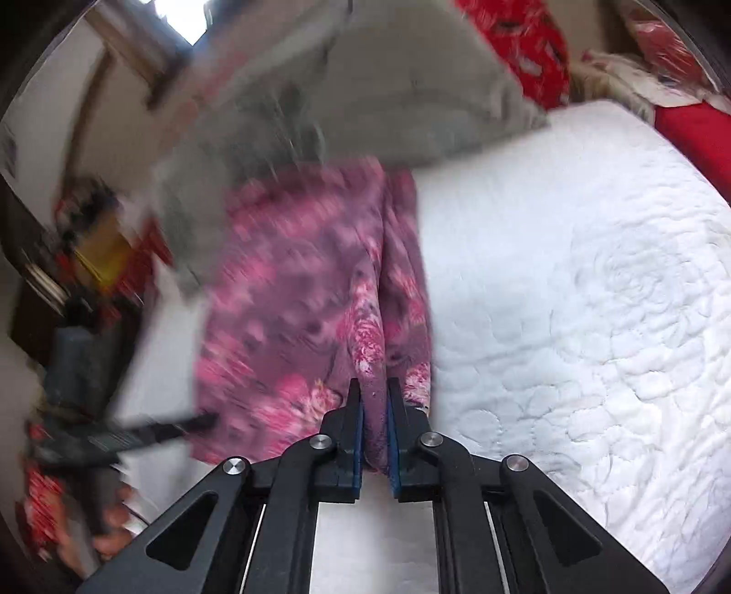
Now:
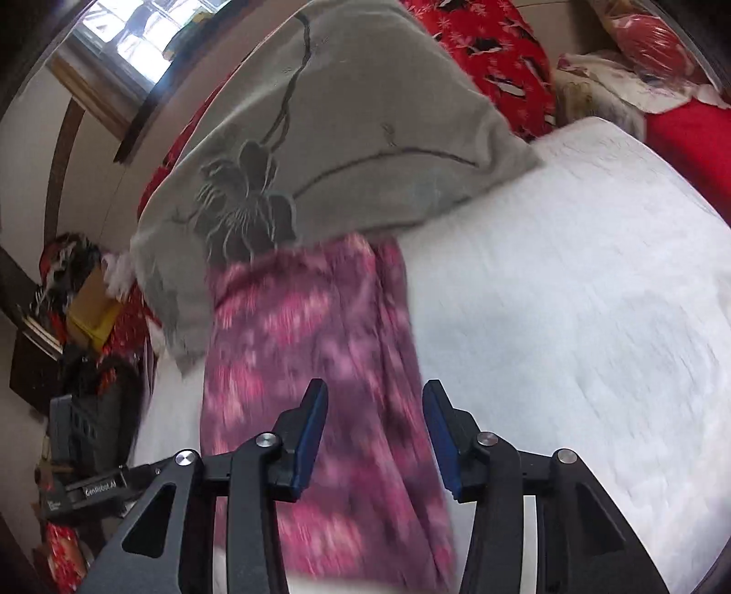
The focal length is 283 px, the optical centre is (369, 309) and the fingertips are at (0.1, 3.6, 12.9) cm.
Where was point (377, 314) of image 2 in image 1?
[390, 219]
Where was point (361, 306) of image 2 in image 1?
[373, 213]
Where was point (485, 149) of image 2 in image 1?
[499, 105]
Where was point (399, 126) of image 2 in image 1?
[423, 78]
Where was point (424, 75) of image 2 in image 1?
[450, 39]
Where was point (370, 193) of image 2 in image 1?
[392, 130]
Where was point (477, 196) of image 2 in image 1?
[488, 144]
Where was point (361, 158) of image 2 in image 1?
[387, 98]
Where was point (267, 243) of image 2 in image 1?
[290, 165]
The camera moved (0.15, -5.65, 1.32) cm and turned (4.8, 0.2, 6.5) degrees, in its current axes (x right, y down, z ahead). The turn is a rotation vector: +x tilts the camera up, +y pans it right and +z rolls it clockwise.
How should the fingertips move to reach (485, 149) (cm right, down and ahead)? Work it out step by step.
In image 1: (499, 105)
Lens distortion: too large to triangulate
Estimated depth ≈ 21.2 cm
Right of the camera ≈ 10.7 cm
Down from the camera ≈ -14.7 cm
Offset = (right, down, depth) - fingertips = (10.7, -14.7, 21.2) - (0.1, 3.6, 12.9) = (10.6, -18.3, 8.3) cm
Is that point where the fingertips would close? no
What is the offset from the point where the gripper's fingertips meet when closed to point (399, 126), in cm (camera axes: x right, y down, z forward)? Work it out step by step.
In image 1: (423, 78)
Lens distortion: too large to triangulate
Estimated depth ≈ 20.4 cm
Right of the camera ≈ 2.6 cm
Down from the camera ≈ -15.7 cm
Offset = (right, down, depth) - fingertips = (2.6, -15.7, 20.4) - (0.1, 3.6, 12.9) = (2.5, -19.3, 7.5) cm
Is that point where the fingertips would close? no
